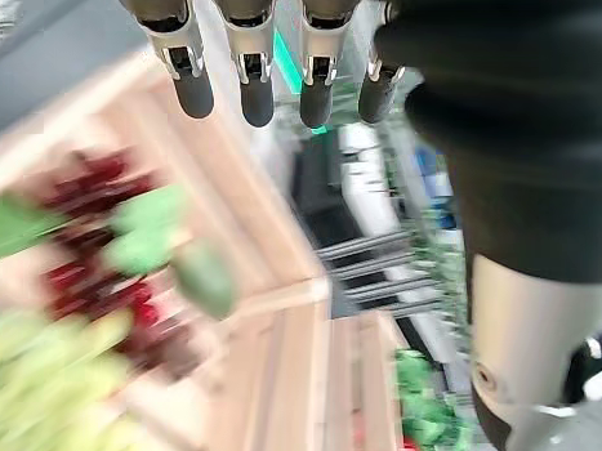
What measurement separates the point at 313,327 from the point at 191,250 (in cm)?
16.4

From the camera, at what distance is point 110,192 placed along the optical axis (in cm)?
32.2

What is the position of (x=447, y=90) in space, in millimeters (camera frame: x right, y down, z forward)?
(23, -21, 63)

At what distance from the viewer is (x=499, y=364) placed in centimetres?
8.6

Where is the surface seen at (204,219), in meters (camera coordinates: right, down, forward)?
(-0.104, -0.006, 0.434)

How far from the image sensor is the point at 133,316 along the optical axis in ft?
1.05

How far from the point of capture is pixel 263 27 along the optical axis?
0.14 m

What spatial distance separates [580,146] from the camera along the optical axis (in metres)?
0.06

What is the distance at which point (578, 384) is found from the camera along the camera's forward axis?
7.8 cm

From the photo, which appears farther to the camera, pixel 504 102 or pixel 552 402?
pixel 552 402

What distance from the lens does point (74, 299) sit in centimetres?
29.1

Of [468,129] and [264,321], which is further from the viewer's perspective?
[264,321]

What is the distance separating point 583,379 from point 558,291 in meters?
0.02

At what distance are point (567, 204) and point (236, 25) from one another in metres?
0.12

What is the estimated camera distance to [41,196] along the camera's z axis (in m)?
0.29

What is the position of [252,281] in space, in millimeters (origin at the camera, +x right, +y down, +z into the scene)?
(-60, 69, 490)

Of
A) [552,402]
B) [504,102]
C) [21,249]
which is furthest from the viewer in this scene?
[21,249]

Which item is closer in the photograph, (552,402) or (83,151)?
(552,402)

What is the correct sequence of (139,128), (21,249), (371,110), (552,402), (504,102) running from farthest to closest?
(139,128) > (21,249) > (371,110) > (552,402) > (504,102)

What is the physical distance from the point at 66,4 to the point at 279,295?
1.324ft

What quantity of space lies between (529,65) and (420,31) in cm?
1.6

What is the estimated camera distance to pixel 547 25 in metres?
0.05

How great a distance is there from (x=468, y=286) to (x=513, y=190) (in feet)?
0.11
